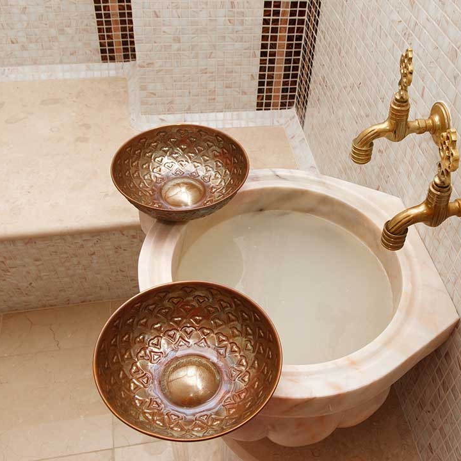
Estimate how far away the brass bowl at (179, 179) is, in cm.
132.2
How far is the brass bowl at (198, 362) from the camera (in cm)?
101.0
